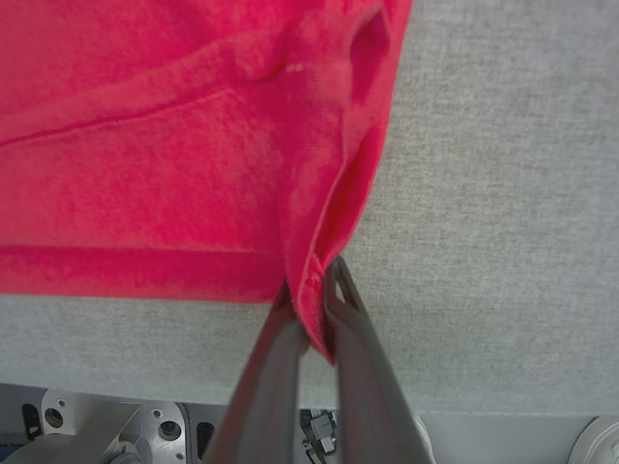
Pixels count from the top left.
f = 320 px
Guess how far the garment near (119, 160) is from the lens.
0.092 m
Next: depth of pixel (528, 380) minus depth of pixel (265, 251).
0.022 m
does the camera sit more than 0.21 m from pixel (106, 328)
no
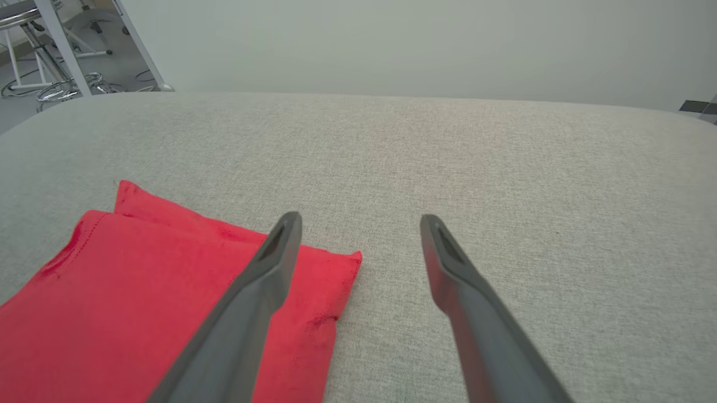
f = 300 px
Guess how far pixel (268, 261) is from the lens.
0.083 m
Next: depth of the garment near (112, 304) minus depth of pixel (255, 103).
-0.226 m
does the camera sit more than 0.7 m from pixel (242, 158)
no
